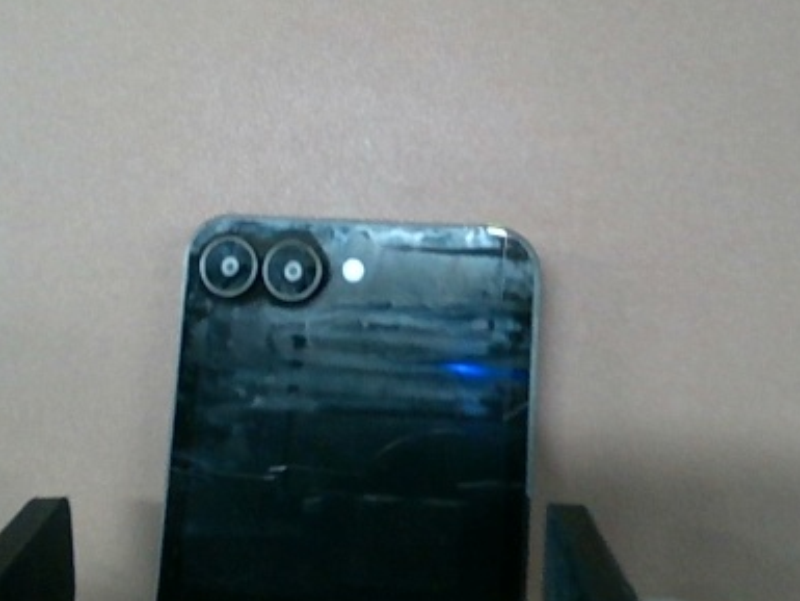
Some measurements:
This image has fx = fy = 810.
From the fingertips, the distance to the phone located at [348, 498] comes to 10 mm.
